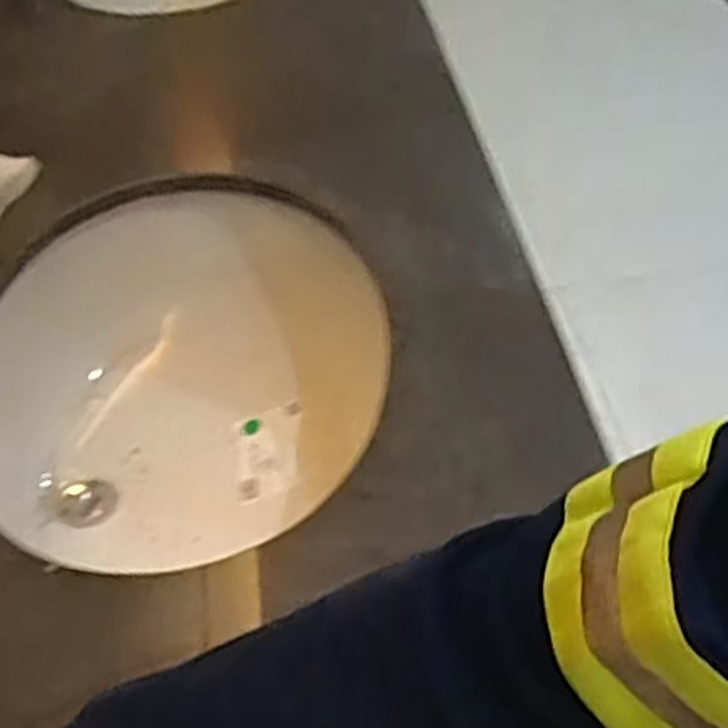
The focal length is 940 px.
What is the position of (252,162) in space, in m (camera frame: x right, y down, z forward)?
(-0.161, -0.284, 1.349)

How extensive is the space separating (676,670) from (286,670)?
0.469 feet

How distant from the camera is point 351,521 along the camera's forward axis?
23.13 inches

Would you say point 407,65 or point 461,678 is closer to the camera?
point 461,678

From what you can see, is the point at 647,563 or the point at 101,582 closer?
the point at 647,563

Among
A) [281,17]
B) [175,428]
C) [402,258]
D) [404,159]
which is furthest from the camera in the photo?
[404,159]

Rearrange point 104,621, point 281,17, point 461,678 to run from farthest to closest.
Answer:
1. point 281,17
2. point 104,621
3. point 461,678

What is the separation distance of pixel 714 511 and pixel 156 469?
705 mm

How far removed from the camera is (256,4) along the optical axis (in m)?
1.141

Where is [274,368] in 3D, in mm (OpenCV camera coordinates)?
(-91, 6, 944)

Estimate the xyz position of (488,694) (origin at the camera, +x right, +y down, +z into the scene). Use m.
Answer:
(0.037, 0.098, 0.271)

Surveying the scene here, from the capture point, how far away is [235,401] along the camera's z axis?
0.924 metres

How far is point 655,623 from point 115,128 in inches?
46.88

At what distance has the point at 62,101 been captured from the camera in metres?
1.238

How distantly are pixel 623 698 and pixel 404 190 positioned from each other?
113.0 centimetres

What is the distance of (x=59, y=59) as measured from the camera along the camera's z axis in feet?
3.945

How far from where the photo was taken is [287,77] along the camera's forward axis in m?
1.239

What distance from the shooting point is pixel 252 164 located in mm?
1353

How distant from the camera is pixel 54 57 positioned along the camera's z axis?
1.201m

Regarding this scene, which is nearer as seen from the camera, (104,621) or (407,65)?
(104,621)

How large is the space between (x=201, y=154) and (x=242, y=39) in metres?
0.202

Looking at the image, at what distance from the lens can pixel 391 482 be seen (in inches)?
23.89

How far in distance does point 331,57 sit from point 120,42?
0.265 m
